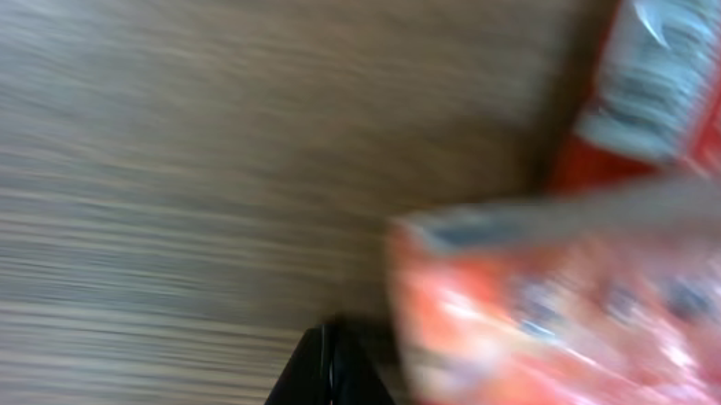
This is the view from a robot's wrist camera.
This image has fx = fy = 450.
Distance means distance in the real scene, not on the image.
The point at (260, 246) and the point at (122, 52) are 0.046 metres apart.
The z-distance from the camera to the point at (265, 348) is 0.101 metres.
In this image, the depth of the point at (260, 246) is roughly 0.094 metres.
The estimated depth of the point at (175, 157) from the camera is 0.087 metres.
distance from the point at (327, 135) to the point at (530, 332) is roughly 0.050 metres
